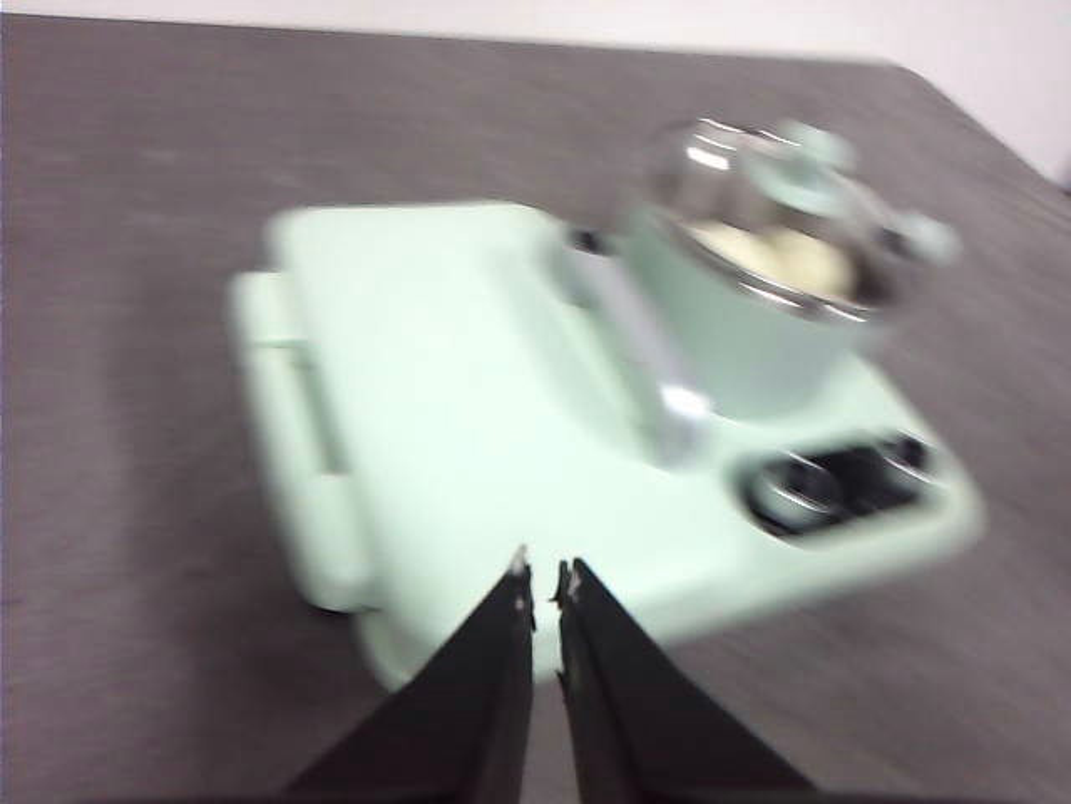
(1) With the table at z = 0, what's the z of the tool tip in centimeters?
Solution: 23.9cm
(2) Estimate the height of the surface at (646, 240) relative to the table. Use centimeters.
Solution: 12.1cm
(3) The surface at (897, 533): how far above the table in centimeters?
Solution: 5.6cm
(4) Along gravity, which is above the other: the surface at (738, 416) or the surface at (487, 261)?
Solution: the surface at (487, 261)
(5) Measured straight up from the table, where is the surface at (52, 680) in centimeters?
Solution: 0.0cm
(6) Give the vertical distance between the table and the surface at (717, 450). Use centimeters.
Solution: 5.5cm
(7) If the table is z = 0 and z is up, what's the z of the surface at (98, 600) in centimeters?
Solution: 0.0cm
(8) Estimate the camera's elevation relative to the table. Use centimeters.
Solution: 34.8cm
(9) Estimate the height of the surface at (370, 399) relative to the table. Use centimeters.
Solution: 8.6cm
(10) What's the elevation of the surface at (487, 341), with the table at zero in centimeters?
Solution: 8.8cm
